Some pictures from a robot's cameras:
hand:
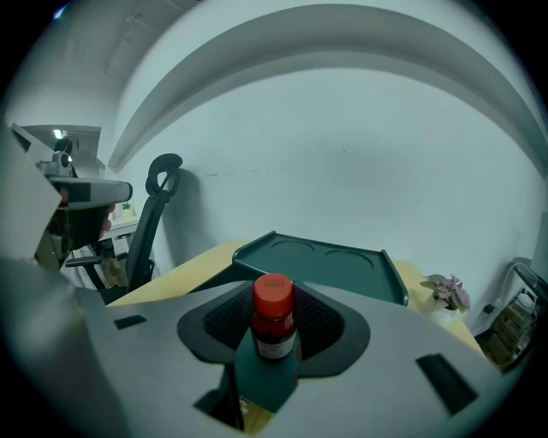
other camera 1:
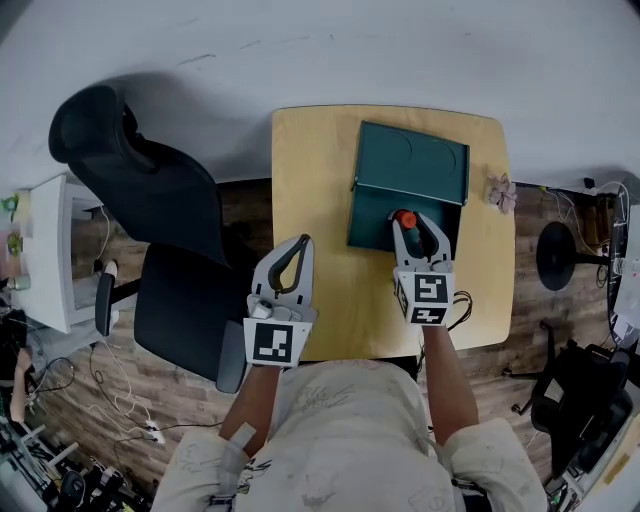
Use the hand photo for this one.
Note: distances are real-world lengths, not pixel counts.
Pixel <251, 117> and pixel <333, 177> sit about 32 centimeters from each other.
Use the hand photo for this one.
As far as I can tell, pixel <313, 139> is 31 centimeters from the camera.
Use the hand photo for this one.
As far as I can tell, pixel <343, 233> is 33 centimeters from the camera.
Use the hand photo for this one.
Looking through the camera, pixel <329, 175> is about 32 centimeters away.
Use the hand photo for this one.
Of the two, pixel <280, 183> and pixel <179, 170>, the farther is pixel <179, 170>.
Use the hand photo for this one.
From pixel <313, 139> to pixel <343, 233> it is 27 centimeters.
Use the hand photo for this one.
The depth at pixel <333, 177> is 31 centimeters.
